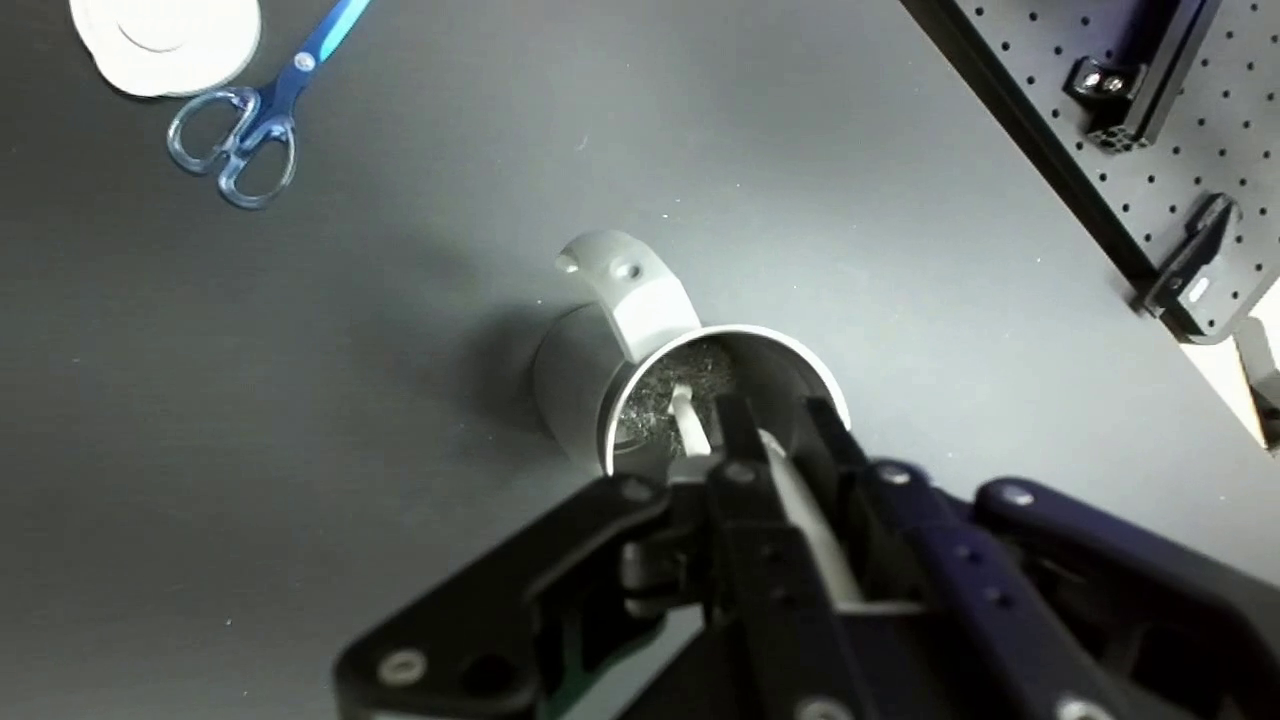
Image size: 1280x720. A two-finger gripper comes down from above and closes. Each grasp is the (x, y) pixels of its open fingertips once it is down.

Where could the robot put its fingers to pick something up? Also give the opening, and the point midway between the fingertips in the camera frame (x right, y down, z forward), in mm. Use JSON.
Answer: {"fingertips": [[1148, 274], [1174, 316]], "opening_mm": 41, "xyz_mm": [382, -51, 543]}

